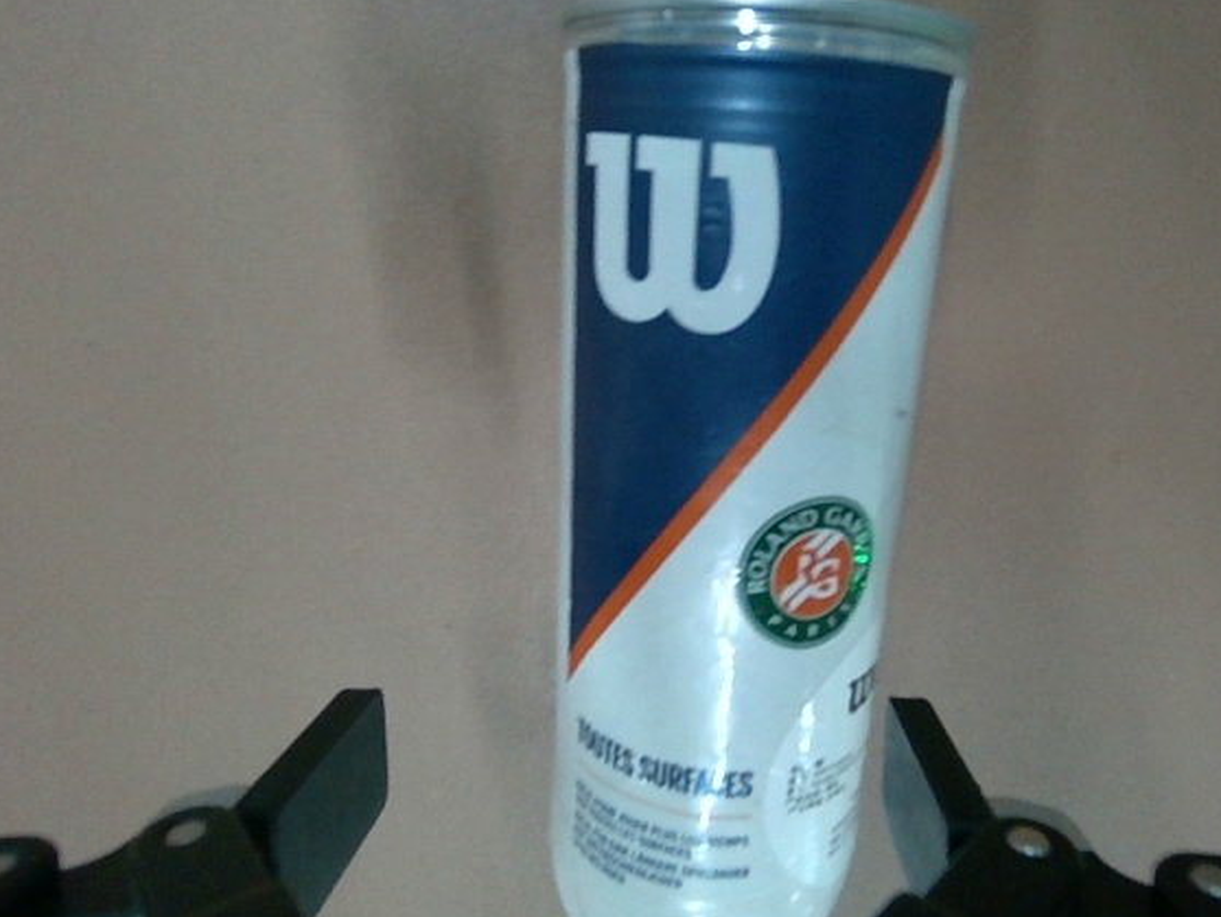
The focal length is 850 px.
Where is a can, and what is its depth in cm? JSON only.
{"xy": [762, 134], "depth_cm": 12.8}
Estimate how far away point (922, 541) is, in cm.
23.2
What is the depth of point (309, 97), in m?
0.196
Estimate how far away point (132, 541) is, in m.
0.230
